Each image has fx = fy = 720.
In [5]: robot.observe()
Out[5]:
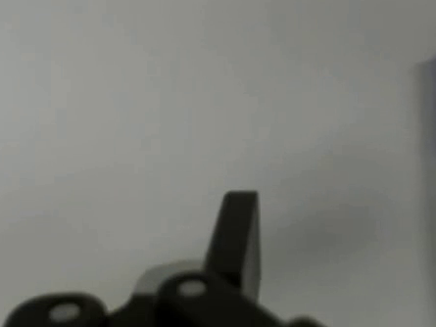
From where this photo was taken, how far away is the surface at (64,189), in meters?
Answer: Maybe 0.264m.
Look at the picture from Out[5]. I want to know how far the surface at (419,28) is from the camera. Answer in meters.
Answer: About 0.229m.
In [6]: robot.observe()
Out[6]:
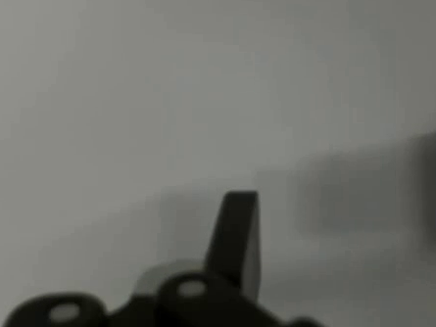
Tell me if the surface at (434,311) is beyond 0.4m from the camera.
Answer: No
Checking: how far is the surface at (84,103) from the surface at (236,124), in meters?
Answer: Straight line: 0.036m.
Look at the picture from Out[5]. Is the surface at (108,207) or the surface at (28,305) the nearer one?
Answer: The surface at (28,305) is closer to the camera.
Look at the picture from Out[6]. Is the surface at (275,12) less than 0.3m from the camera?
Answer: Yes
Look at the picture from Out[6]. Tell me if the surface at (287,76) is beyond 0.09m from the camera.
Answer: Yes
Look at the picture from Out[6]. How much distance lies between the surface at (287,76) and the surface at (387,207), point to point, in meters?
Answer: ~0.042m
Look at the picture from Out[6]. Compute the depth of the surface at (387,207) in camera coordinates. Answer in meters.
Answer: About 0.175m.
